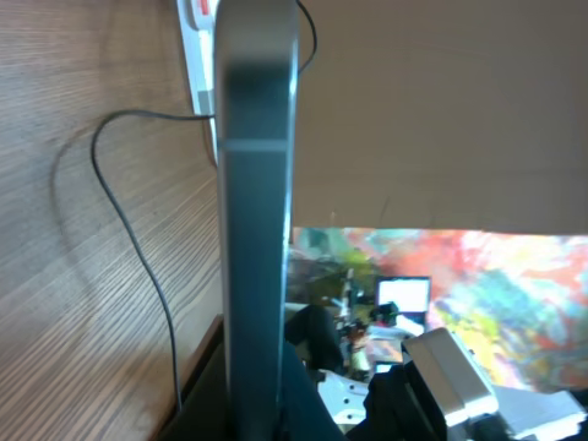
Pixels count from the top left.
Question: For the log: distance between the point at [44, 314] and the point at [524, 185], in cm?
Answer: I'd say 87.9 cm.

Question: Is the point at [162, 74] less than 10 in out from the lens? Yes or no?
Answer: No

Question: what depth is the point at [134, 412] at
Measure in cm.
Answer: It's roughly 39.9 cm from the lens.

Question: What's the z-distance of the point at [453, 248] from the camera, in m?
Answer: Looks like 2.324 m.

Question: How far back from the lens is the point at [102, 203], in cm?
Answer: Estimated at 34.0 cm.

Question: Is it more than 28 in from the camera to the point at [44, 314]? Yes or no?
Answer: No

